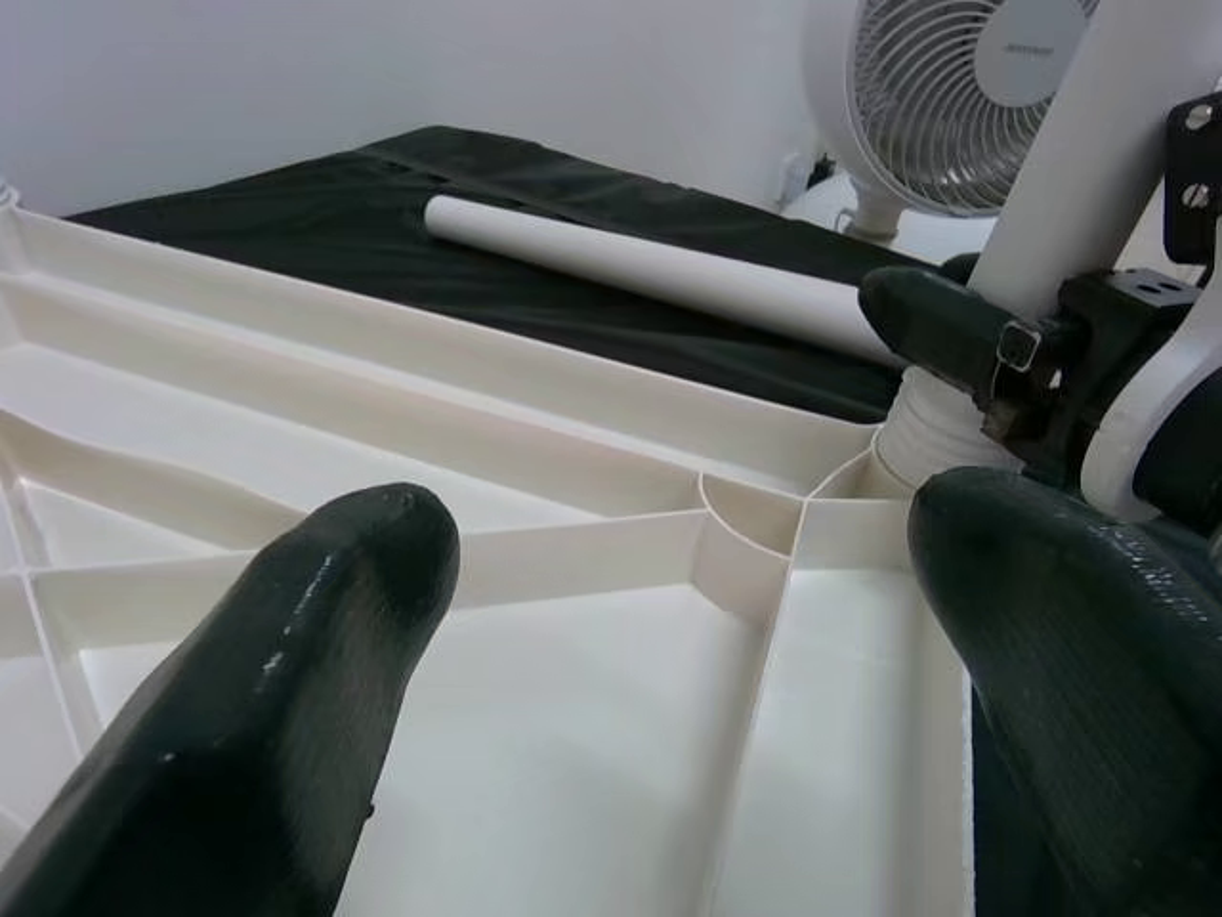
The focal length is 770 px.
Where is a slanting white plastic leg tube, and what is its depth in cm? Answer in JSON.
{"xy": [1066, 190], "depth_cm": 21.6}
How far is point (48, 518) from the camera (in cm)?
24.6
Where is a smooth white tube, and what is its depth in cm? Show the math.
Location: (816, 310)
Edges: (660, 298), (675, 247)
Apparent span = sqrt((675 - 660)^2 + (298 - 247)^2) = 53 px
Actual span: about 2.9 cm
Depth = focal length * actual span / apparent span = 770 * 2.9 / 53 = 42.1 cm
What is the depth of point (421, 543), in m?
0.09
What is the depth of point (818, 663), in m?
0.22
